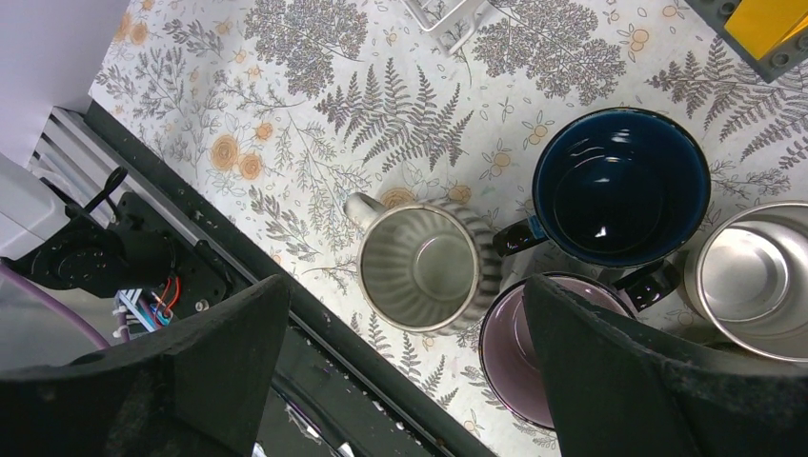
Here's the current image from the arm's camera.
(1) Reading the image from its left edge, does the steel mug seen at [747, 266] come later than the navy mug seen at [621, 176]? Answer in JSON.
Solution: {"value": "yes"}
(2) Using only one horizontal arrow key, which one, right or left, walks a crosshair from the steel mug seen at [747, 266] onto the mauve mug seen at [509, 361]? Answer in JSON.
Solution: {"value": "left"}
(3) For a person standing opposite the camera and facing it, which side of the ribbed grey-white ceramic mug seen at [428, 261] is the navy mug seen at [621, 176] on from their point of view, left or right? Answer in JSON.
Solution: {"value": "left"}
